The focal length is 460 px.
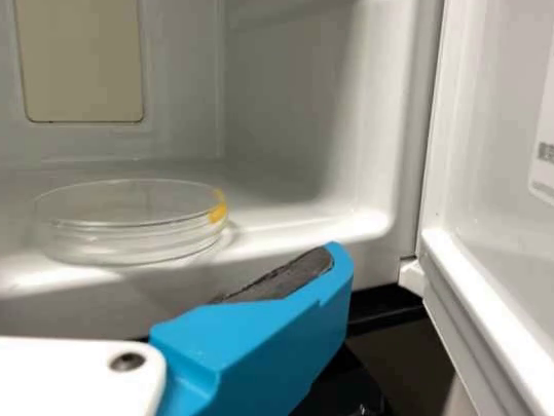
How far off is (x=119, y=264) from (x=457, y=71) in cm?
15.5

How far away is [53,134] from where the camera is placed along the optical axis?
0.372m

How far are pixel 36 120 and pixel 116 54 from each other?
0.082 m

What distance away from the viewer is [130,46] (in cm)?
37.1

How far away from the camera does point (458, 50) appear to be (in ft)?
0.617

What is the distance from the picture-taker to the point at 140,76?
0.380m

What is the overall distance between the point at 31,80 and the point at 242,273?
0.895 ft

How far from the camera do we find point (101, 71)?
370 millimetres

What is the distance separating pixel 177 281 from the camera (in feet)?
0.592

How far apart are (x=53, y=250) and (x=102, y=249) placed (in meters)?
0.021

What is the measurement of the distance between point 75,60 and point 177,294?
0.262 meters

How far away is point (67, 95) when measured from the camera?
1.203ft

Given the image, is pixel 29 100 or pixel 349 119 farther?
pixel 29 100

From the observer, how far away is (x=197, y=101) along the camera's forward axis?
15.73 inches

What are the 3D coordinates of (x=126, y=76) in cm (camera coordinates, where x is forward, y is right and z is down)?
(37.7, -12.3, -10.8)

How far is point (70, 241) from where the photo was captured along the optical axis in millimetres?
179

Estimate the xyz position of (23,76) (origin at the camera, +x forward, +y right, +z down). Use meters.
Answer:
(0.353, -0.195, -0.101)

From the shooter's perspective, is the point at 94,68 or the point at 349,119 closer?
the point at 349,119

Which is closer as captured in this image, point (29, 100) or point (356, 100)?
point (356, 100)

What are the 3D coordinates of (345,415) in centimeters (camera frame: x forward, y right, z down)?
(21.4, 3.1, 9.5)

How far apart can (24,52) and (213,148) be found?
0.162 m
